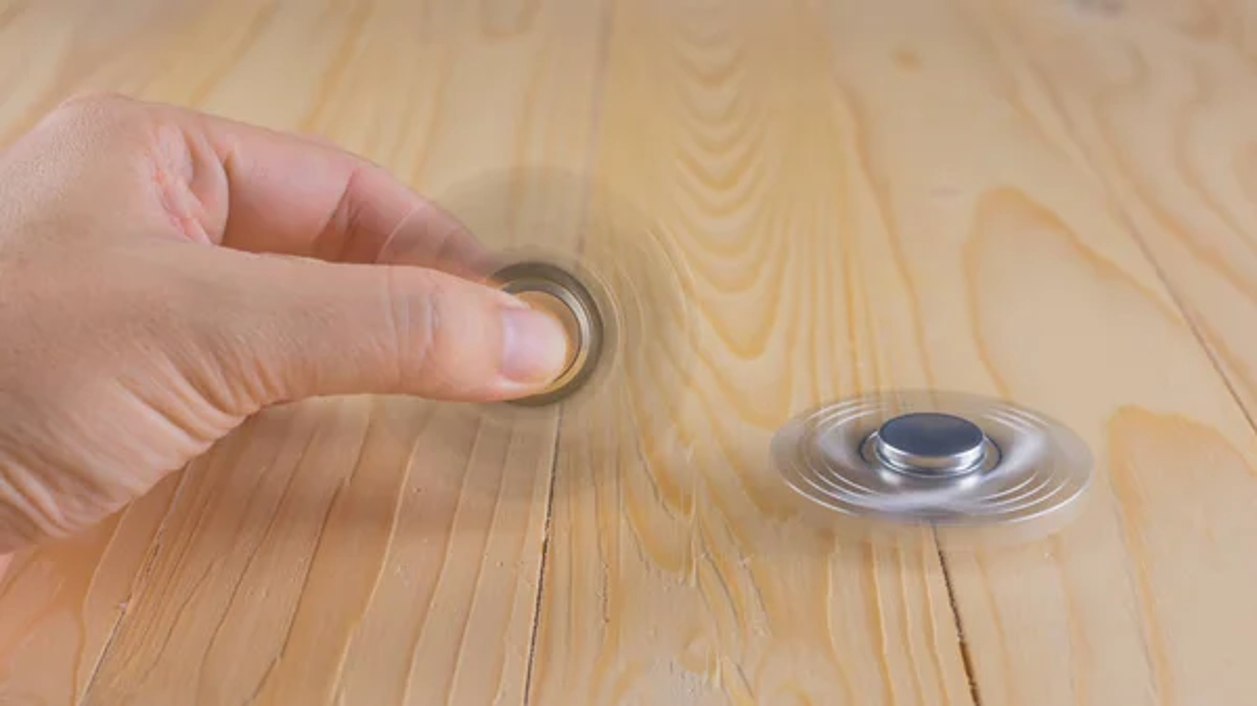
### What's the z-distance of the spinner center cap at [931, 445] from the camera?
52.5 centimetres

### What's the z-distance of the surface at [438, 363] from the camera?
49.4 centimetres

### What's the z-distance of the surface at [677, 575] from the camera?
50.9 centimetres

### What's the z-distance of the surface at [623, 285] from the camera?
54.8 centimetres

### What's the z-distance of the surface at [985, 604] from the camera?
49.5 centimetres

